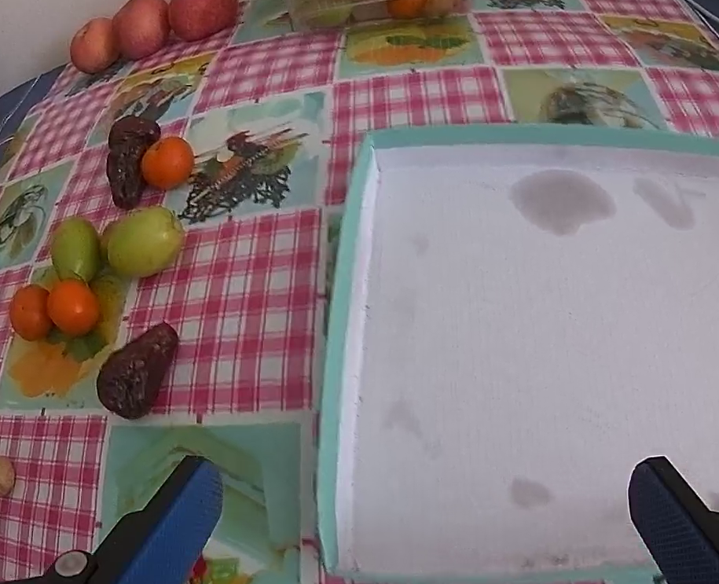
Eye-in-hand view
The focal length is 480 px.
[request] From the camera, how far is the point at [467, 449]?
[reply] 19.6 cm
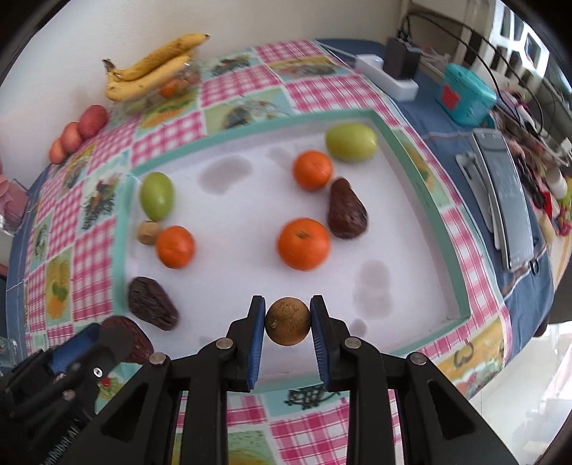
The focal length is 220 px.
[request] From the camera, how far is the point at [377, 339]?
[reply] 15.1 cm
